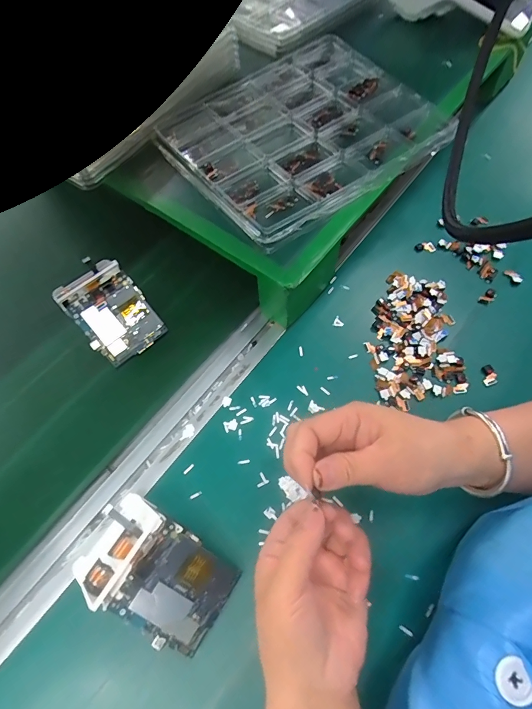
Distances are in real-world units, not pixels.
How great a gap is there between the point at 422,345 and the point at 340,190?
0.606ft

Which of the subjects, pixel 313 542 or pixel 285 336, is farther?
pixel 285 336

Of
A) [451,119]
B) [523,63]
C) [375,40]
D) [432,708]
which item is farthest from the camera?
[523,63]

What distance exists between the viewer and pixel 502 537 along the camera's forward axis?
24.2 centimetres

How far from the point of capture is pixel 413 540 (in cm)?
34.4

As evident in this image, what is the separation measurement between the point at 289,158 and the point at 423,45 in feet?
1.233

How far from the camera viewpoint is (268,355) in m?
0.423

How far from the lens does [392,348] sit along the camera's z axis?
424 mm

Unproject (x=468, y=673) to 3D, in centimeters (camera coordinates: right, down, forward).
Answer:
(10.5, 16.6, 20.3)

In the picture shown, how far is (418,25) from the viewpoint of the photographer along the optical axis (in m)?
0.591

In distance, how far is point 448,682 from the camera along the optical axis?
209mm

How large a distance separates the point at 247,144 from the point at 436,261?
0.865 ft

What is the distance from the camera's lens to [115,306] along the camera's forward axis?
416 mm

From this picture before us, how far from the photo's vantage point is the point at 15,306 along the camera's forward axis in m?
0.664

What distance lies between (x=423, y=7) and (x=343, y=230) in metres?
0.436

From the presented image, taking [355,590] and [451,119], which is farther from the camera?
[451,119]

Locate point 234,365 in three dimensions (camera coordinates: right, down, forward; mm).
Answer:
(-35, 12, 435)

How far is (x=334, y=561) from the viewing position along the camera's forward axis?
0.269m

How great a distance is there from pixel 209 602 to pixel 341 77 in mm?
628

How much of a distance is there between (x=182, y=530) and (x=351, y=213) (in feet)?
1.121

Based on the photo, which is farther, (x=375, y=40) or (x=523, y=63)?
(x=523, y=63)

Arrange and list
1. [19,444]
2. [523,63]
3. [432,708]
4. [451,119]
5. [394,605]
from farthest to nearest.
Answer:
[523,63], [451,119], [19,444], [394,605], [432,708]

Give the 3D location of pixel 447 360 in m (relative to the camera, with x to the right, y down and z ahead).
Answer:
(0.192, 0.006, 0.412)
